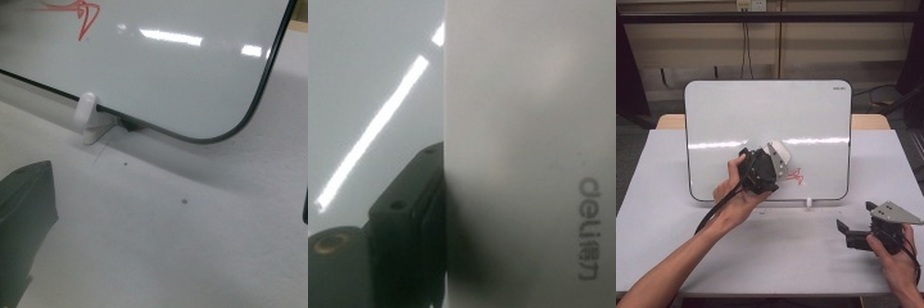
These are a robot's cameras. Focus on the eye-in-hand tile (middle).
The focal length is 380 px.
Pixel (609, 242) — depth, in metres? About 0.078 m
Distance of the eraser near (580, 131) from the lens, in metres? About 0.077 m
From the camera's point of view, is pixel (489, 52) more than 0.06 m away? Yes
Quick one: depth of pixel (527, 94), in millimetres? About 79 mm
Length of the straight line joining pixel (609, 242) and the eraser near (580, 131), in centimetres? About 2.5 cm
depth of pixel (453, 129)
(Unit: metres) About 0.084 m
